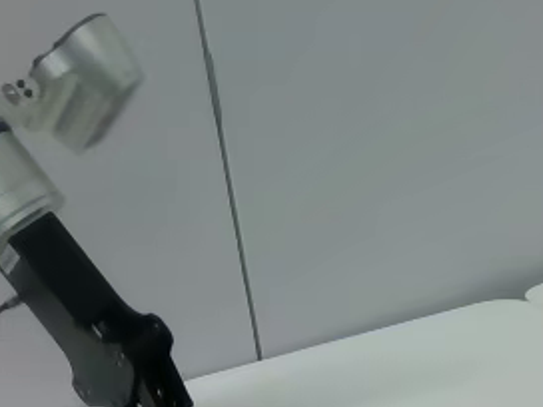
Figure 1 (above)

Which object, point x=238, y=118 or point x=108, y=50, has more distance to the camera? Point x=238, y=118
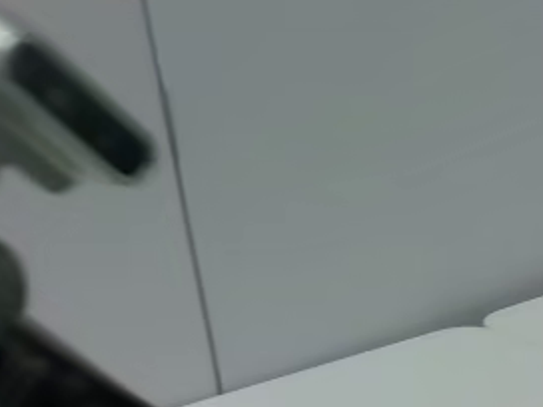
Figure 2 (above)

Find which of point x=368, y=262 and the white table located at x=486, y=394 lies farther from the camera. Point x=368, y=262
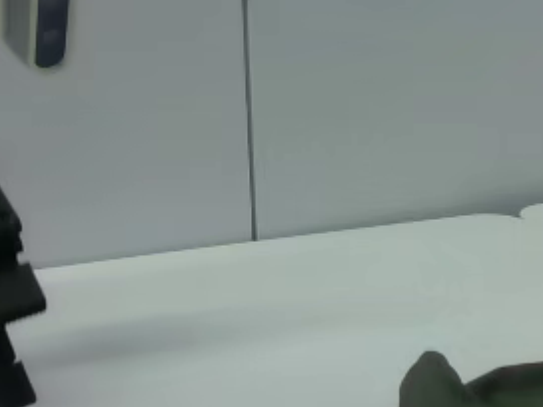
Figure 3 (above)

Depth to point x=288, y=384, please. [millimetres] 626 millimetres
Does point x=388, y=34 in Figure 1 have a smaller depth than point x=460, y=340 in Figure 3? No
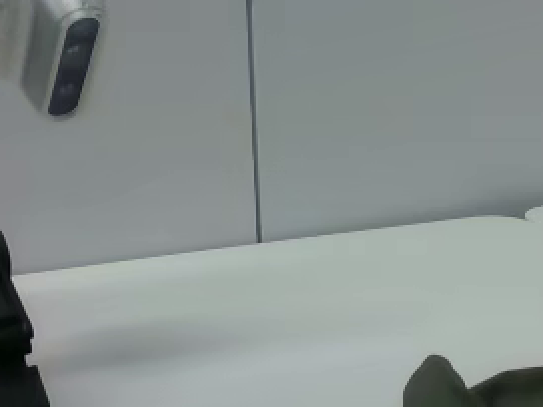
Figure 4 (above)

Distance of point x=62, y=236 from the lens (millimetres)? 854 millimetres
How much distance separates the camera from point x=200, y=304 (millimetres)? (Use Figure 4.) 767 millimetres
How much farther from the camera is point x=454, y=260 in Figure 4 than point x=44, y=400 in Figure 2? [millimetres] 355 millimetres
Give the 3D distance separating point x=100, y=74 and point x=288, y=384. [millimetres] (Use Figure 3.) 306 millimetres
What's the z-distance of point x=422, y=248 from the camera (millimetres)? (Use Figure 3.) 863 millimetres
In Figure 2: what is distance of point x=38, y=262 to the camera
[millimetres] 828 millimetres
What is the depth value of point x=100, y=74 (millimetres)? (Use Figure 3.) 837 millimetres
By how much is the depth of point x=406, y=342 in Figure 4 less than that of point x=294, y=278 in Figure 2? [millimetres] 220 millimetres
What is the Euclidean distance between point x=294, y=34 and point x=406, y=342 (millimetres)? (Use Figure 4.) 285 millimetres
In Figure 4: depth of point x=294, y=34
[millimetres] 877 millimetres
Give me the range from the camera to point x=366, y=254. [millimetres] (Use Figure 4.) 863 millimetres
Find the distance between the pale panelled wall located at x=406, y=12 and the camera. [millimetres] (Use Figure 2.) 920 millimetres
